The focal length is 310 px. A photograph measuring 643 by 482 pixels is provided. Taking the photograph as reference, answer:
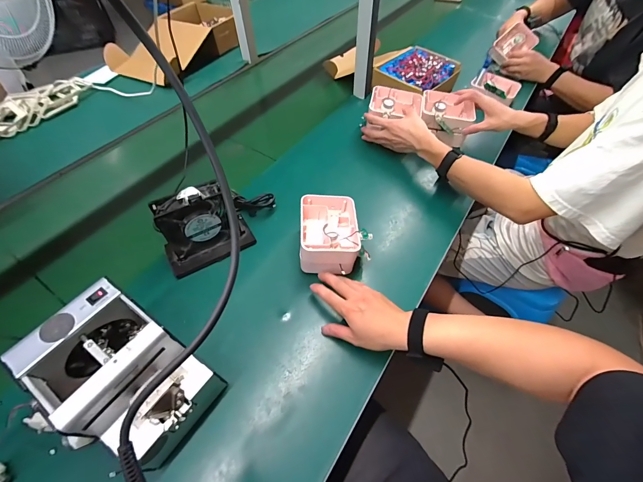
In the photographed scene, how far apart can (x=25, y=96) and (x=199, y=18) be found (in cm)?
65.6

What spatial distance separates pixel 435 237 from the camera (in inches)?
24.36

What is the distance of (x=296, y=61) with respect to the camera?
3.594 ft

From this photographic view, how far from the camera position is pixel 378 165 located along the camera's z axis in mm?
750

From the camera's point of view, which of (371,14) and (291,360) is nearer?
(291,360)

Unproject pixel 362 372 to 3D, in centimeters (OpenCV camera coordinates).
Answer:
(6.4, 20.3, 47.7)

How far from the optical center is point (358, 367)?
0.480 metres

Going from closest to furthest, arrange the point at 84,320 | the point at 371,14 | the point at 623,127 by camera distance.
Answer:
the point at 84,320 → the point at 623,127 → the point at 371,14

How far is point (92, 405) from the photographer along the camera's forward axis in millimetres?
330

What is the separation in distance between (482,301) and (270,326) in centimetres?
70.2

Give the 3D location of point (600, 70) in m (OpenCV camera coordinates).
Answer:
(0.895, -0.545, 0.956)

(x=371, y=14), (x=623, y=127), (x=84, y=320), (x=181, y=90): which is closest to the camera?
(x=181, y=90)

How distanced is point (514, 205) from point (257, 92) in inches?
36.89

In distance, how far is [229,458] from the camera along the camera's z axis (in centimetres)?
42.4

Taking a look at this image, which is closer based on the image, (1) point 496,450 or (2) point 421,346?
(2) point 421,346

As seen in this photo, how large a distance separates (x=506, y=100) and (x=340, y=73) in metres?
0.497

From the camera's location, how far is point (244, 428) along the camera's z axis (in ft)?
1.457

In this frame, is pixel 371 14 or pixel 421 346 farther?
pixel 371 14

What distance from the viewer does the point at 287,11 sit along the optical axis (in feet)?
5.458

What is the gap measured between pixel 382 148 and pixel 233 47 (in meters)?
0.719

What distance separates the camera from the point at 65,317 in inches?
14.47

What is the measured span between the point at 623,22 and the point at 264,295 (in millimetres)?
1226

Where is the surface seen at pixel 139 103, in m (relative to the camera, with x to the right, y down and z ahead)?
(-0.528, -0.400, 0.901)
